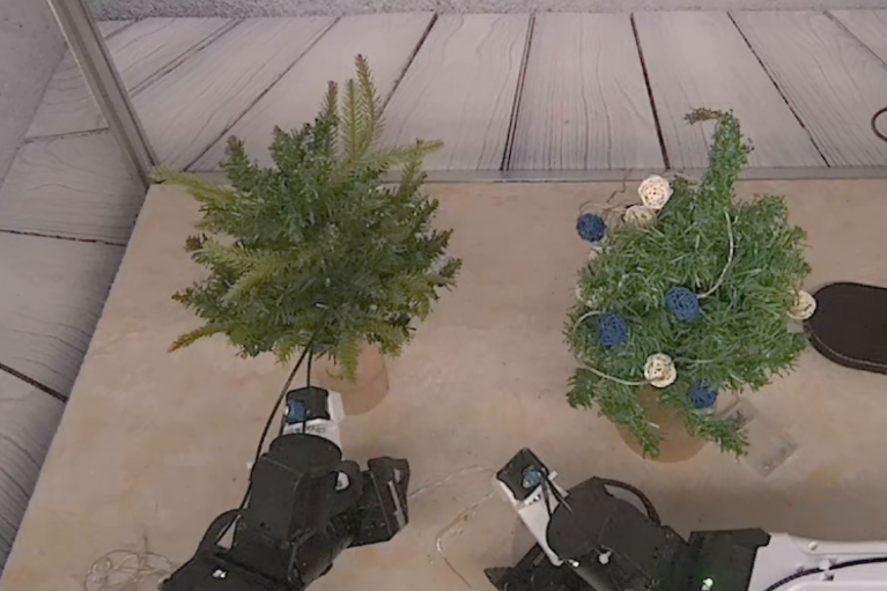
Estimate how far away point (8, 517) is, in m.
0.928
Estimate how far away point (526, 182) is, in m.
1.275
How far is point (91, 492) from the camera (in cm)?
94.8
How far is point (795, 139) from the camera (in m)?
1.236
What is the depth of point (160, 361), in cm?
104.7
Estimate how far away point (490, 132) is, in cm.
122.2
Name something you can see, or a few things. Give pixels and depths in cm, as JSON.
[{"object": "small christmas tree wooden base", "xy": [659, 423], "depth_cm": 83.5}, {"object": "left fern tree wooden base", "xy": [325, 242], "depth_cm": 72.2}]
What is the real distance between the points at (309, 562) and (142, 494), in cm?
35.2
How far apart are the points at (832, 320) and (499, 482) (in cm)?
52.1
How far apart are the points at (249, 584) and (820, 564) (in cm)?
39.1
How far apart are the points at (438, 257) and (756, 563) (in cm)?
43.7
